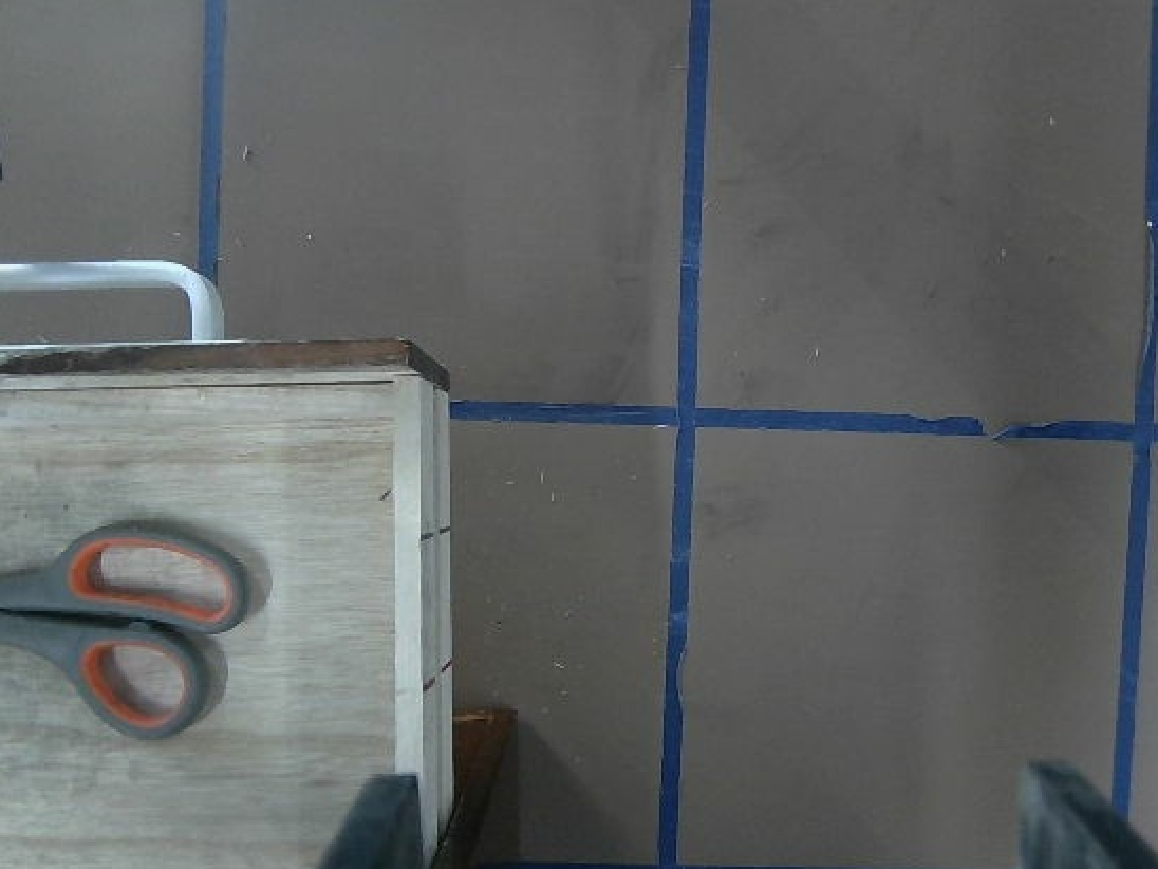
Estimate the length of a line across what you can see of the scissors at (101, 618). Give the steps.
Physical size ≈ 6.4 cm
Endpoints: (66, 673), (161, 529)
Size in pixels = √((161 - 66)² + (673 - 529)²) = 173 px
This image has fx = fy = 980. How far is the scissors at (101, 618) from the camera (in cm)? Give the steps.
Distance from the camera = focal length · physical size / size in pixels = 980 · 6.4 / 173 = 36.3 cm
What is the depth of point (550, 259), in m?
0.496
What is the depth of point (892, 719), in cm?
51.1
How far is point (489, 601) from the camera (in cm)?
50.2
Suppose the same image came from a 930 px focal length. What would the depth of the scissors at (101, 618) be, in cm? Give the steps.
Distance from the camera = focal length · physical size / size in pixels = 930 · 6.4 / 173 = 34.4 cm
